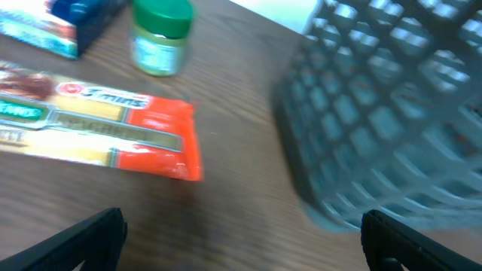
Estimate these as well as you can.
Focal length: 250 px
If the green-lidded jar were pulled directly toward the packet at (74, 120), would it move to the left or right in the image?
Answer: left
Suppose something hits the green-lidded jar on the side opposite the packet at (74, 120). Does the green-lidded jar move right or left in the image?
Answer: left
